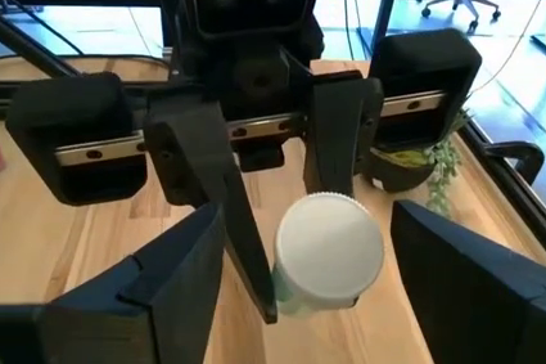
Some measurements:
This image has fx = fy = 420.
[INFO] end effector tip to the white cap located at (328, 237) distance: 0.7 cm
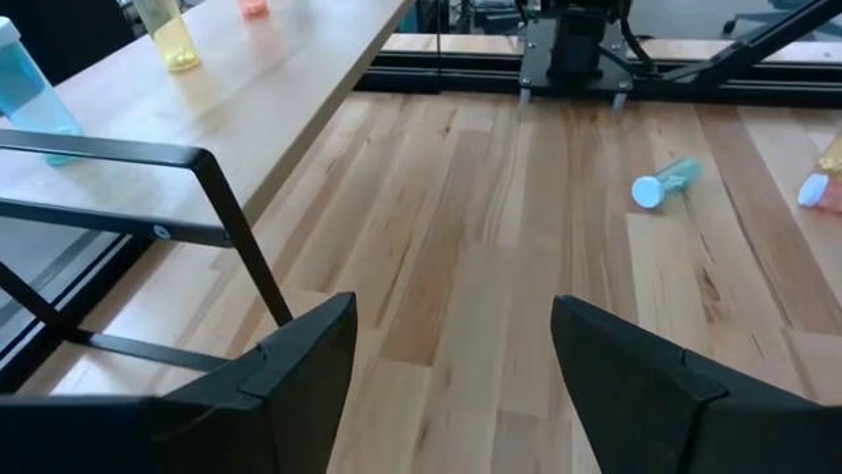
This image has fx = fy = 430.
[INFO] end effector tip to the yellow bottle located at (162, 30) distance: 28.0 cm
